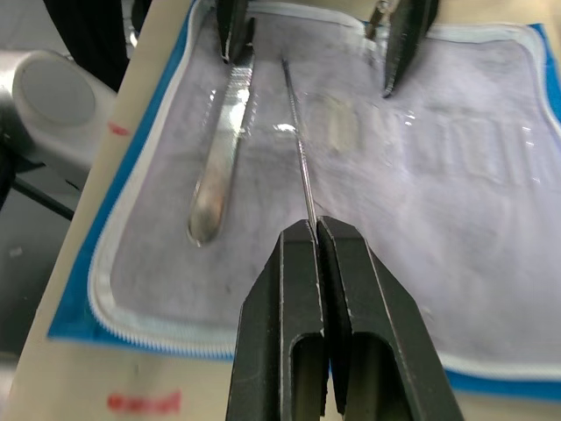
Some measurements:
distance camera to pixel 280,75 (inches) ... 6
more remote of pixel 176,374 and pixel 223,40 ... pixel 223,40
pixel 492,231 distance from viewpoint (inches) ... 5
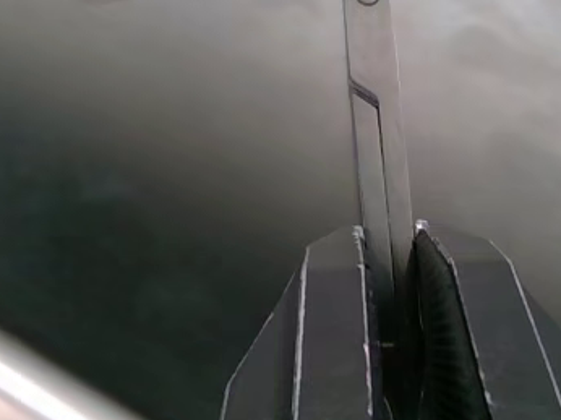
distance camera to pixel 73,368 (inches) ... 4
more remote of pixel 518,377 and pixel 560,205 ... pixel 560,205
pixel 524,146 distance from viewpoint (inches) ... 5
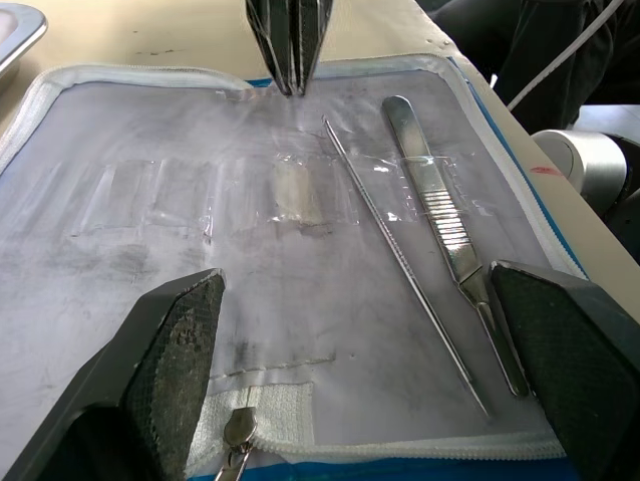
distance camera to pixel 167,50 (inches) ... 8
more remote of pixel 204,455 and the tweezers @ 446,231 ... tweezers @ 446,231
pixel 504,350 distance from viewpoint (inches) ... 3
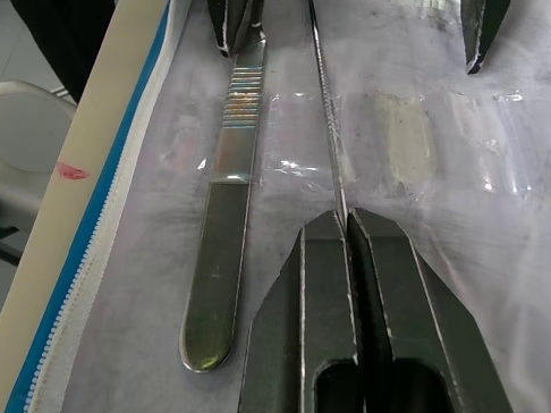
distance camera to the thin steel probe @ 323,89 (inches) ... 5
pixel 136,352 distance from viewpoint (inches) ... 4
